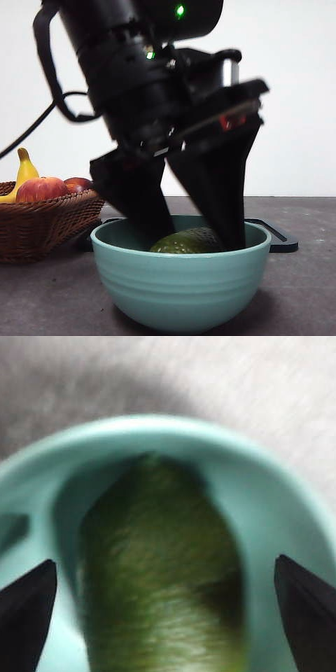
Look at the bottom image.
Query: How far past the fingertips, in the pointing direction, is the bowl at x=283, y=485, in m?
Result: 0.011 metres
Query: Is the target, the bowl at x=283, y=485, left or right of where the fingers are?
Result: Right
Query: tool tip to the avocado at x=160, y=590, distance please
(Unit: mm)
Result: 10 millimetres
